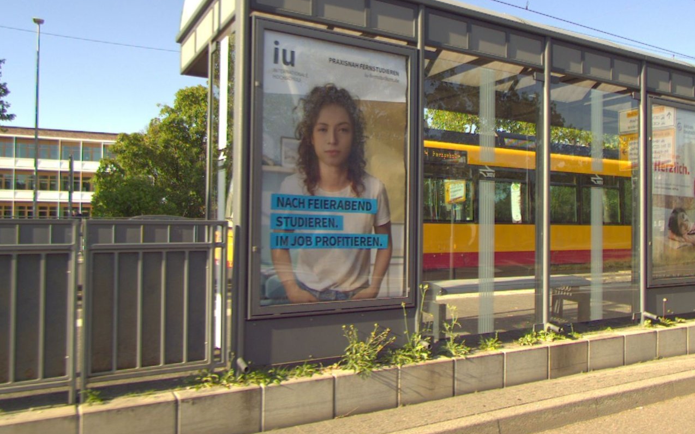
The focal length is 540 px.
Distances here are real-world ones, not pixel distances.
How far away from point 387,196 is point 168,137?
30754mm

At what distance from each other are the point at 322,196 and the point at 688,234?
4.41 m

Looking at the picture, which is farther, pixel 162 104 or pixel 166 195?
pixel 162 104

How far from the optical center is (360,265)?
3.80 meters

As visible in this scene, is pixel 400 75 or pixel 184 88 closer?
pixel 400 75

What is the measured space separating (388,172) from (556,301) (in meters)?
2.81

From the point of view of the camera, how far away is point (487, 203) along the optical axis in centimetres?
452

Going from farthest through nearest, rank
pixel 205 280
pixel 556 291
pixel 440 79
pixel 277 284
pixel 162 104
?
pixel 162 104, pixel 440 79, pixel 556 291, pixel 277 284, pixel 205 280

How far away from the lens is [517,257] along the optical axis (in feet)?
43.3

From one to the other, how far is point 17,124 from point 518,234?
77879mm

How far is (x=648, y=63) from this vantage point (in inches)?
221

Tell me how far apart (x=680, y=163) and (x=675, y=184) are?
0.23 m

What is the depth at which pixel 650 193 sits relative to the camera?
5.52m

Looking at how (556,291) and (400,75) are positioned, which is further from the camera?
(556,291)

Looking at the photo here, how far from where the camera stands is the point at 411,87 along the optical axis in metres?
4.00

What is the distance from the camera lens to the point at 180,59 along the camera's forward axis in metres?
4.76

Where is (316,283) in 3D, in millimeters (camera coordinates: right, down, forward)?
(-215, 431, 3651)

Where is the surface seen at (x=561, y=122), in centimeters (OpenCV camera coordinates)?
(300, -127, 758)

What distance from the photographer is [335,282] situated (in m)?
3.70

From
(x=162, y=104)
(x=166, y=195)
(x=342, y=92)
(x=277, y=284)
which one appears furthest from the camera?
(x=162, y=104)

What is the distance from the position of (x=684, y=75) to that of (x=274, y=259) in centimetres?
501

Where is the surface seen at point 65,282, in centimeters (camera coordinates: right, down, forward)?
(-152, 34, 289)

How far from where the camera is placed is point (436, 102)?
645cm
